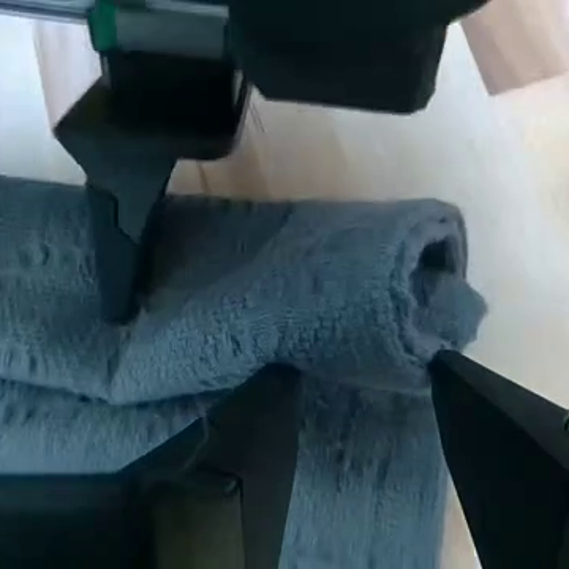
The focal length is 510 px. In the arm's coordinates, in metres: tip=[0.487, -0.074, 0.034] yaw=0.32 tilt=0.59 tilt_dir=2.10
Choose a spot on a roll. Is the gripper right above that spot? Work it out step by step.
Roll: pixel (331, 293)
Going straight down, the gripper lands at: (374, 378)
Error right in the picture ≈ -0.009 m
Error up in the picture ≈ 0.019 m
Picture right, in the arm's axes = (cos(yaw), sin(yaw)) = (cos(0.32), sin(0.32)) = (0.949, 0.315)
Picture up, in the arm's axes = (-sin(yaw), cos(yaw)) = (-0.315, 0.949)
Move = error right × picture right + error up × picture up = -0.009 × (0.949, 0.315) + 0.019 × (-0.315, 0.949) = (-0.015, 0.015) m
Goal = tip + move = (0.487, -0.074) + (-0.015, 0.015) = (0.472, -0.059) m
Length of the move = √((-0.015)² + 0.015²) = 0.021 m
Lined up (within 0.02 m)? 0.021 ≥ 0.02, so no
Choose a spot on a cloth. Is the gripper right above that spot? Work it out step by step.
Cloth: pixel (158, 323)
Going straight down, the gripper lands at: (374, 378)
Error right in the picture ≈ -0.056 m
Error up in the picture ≈ 0.015 m
Picture right, in the arm's axes = (cos(yaw), sin(yaw)) = (cos(0.32), sin(0.32)) = (0.949, 0.315)
Picture up, in the arm's axes = (-sin(yaw), cos(yaw)) = (-0.315, 0.949)
Move = error right × picture right + error up × picture up = -0.056 × (0.949, 0.315) + 0.015 × (-0.315, 0.949) = (-0.058, -0.003) m
Goal = tip + move = (0.487, -0.074) + (-0.058, -0.003) = (0.429, -0.077) m
Length of the move = √((-0.058)² + (-0.003)²) = 0.058 m
Lined up (within 0.02 m)? 0.058 ≥ 0.02, so no
